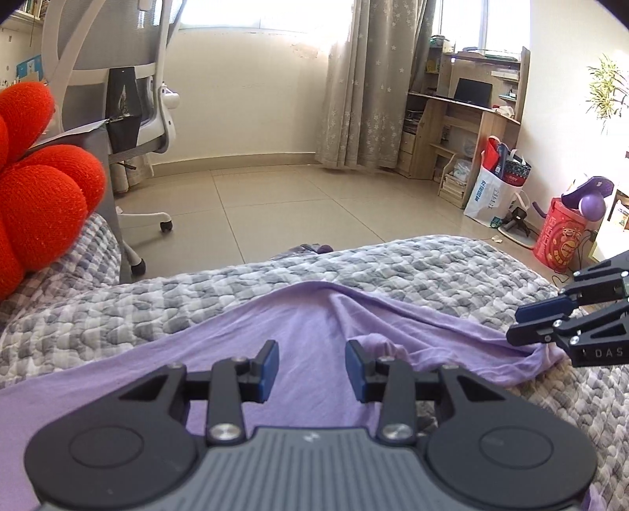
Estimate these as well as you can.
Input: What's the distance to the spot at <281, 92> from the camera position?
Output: 1.81 metres
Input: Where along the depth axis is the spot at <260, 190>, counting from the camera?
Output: 1.63 metres
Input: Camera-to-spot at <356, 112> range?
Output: 1.84 metres
